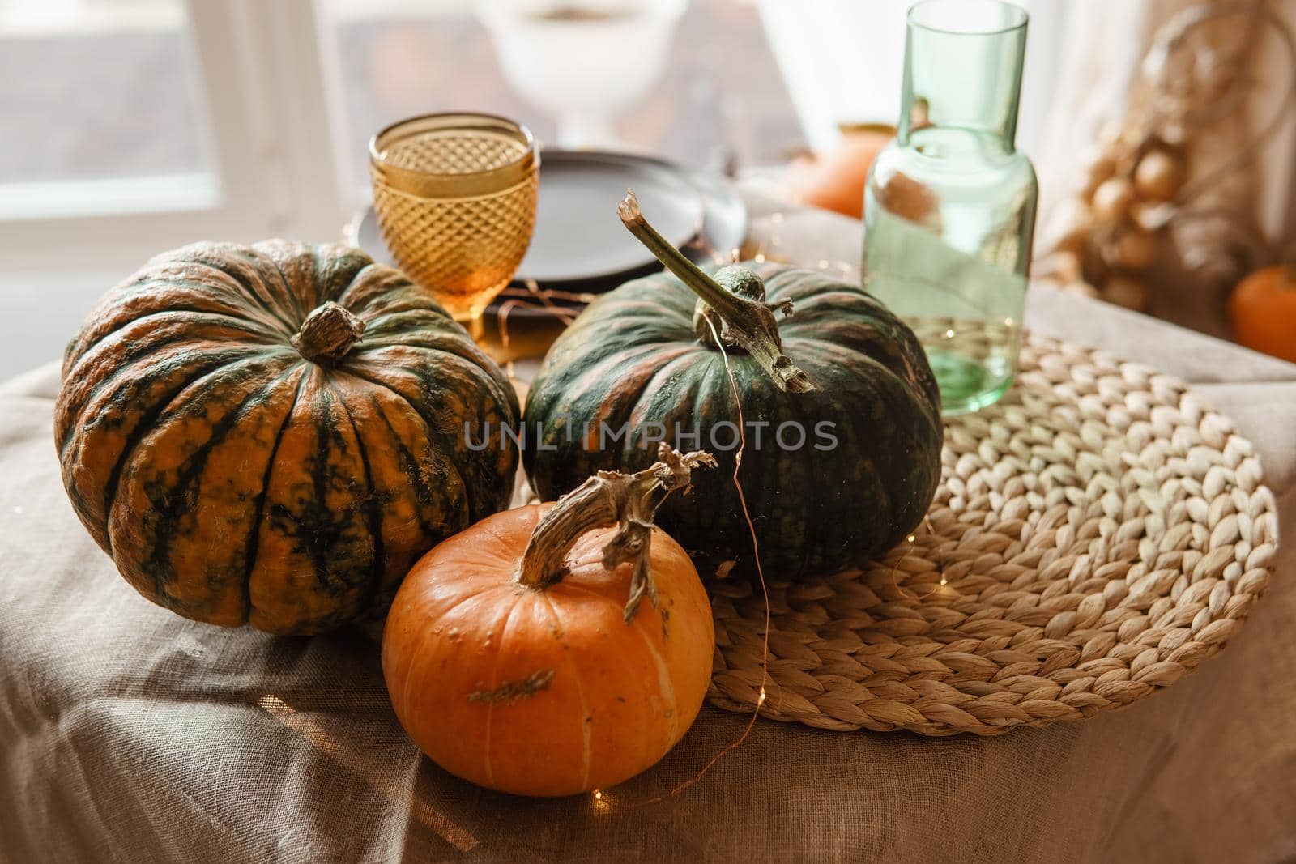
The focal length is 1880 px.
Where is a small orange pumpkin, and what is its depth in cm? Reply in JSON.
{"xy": [554, 639], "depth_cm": 72.3}
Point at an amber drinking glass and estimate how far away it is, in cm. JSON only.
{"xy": [455, 205], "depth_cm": 92.8}
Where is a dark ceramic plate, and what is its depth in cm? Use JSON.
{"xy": [596, 227], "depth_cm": 111.9}
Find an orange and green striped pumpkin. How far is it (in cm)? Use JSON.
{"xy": [276, 432], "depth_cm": 76.9}
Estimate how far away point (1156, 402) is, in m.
1.003
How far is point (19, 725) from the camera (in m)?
0.850
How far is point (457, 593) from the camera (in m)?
0.747
